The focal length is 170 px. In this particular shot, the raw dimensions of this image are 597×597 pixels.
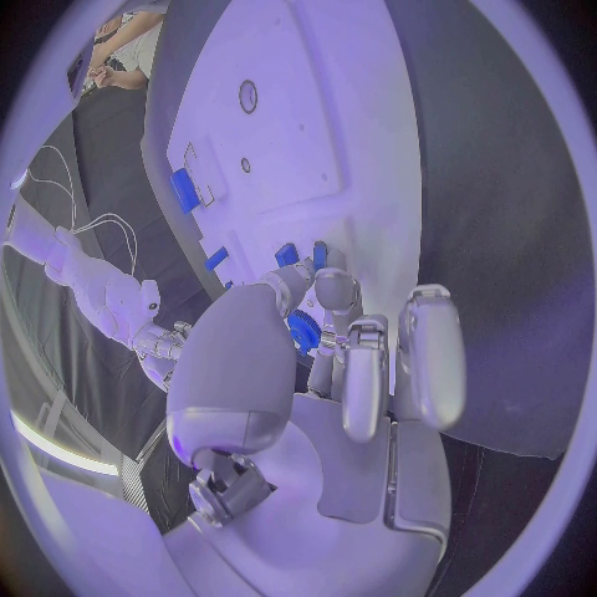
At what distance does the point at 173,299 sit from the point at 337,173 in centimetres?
124.1

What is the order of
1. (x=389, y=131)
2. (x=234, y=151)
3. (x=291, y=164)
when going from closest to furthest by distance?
(x=389, y=131)
(x=291, y=164)
(x=234, y=151)

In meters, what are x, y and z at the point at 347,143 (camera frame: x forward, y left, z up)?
(0.084, -0.029, 0.078)

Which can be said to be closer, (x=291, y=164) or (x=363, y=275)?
(x=291, y=164)

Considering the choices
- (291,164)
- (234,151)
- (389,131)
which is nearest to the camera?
(389,131)

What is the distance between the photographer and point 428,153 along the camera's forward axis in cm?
6.4

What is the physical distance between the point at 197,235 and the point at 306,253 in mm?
353

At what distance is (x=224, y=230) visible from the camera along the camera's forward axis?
0.236 m

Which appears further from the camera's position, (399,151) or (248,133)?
(248,133)

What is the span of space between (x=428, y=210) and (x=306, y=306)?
16.7 cm

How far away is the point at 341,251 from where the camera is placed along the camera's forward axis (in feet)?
0.419

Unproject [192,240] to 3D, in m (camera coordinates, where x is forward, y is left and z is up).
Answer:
(0.413, 0.314, 0.139)

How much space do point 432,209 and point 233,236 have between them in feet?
0.774

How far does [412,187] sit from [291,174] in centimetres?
8.4

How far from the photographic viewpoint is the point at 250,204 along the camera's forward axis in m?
0.163

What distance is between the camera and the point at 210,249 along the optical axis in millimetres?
301

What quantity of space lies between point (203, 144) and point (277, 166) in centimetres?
11.8

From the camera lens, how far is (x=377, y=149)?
0.250ft

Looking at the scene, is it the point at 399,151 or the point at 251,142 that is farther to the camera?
the point at 251,142

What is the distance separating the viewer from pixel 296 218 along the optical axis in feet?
0.460

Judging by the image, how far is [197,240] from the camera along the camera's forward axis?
38.4 centimetres

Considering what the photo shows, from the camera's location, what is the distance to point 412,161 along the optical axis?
6.8cm

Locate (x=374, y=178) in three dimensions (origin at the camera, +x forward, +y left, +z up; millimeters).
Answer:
(87, -46, 61)
